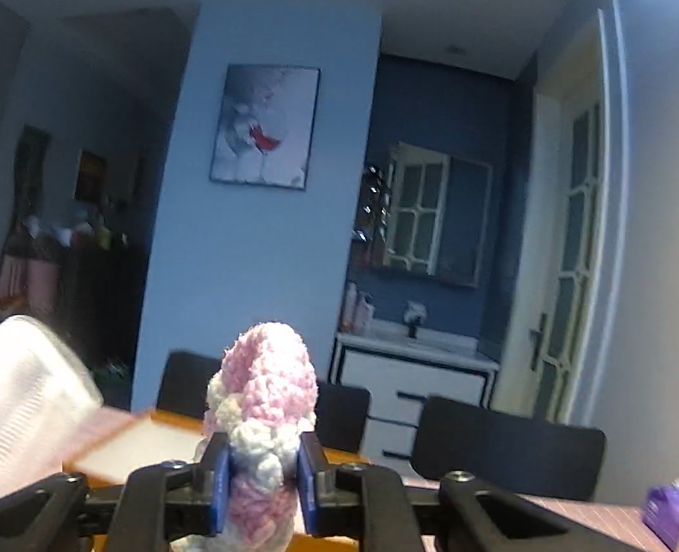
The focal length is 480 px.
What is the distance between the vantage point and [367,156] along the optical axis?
2734 millimetres

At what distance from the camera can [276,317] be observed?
2.168 m

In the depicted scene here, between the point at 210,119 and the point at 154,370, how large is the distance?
4.107ft

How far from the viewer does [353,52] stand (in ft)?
7.190

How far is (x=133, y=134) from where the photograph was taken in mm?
3899

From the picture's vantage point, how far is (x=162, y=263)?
2202 millimetres

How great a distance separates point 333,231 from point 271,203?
0.309 m

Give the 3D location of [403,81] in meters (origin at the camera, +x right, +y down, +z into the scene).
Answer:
(0.412, -1.175, 2.759)

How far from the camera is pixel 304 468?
0.112m

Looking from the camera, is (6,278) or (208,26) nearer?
(208,26)

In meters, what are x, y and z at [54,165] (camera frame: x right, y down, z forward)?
(-1.933, -0.824, 2.904)

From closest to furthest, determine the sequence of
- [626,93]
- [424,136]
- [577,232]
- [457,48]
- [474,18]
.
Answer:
[626,93]
[577,232]
[474,18]
[457,48]
[424,136]

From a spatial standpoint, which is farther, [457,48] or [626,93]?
[457,48]

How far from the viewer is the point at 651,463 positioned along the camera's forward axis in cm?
88.5

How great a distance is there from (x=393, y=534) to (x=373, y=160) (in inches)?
108.93

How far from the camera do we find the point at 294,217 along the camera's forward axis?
85.72 inches

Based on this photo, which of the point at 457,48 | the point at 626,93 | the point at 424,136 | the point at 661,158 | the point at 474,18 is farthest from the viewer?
the point at 424,136

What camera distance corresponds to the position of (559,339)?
1837mm

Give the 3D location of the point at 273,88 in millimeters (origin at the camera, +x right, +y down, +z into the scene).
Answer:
(-287, -896, 2183)

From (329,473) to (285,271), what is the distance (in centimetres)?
208.3

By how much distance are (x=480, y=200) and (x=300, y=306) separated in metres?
1.288

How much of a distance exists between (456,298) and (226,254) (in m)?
1.316

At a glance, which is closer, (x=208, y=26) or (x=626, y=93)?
(x=626, y=93)
